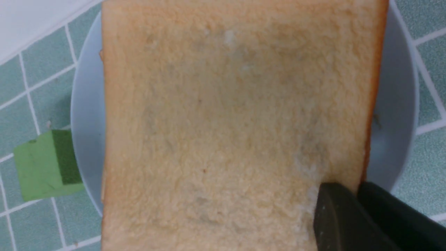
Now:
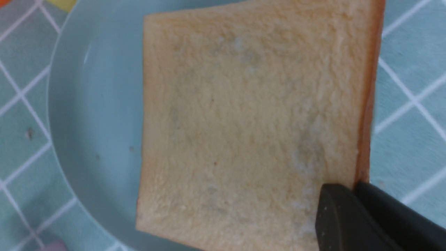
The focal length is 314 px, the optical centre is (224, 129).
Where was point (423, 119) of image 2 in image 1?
out of view
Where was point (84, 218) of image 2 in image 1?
out of view
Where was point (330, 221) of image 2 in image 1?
on the gripper
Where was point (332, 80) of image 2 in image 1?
moved
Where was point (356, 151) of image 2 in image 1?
moved
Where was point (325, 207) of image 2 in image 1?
on the gripper
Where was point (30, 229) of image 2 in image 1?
out of view
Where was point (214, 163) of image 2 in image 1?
moved
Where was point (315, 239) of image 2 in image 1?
moved
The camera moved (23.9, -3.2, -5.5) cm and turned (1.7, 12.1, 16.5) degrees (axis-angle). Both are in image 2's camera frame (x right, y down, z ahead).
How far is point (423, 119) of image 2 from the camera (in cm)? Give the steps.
Match in image 1: out of view, so can't triangulate
Depth by eye ≈ 18.1 cm
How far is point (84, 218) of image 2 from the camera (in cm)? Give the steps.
Match in image 1: out of view, so can't triangulate
Depth by eye ≈ 20.8 cm
